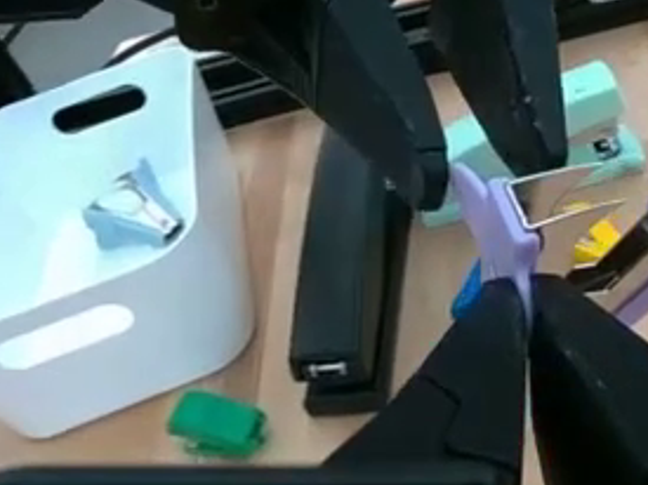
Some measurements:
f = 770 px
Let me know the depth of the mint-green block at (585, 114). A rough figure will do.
It's 0.35 m away.
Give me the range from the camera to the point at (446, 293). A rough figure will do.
It's 0.36 m away.
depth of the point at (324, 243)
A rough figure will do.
It's about 0.35 m away.
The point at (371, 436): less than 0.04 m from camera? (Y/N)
N
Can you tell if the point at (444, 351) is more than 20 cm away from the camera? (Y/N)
N
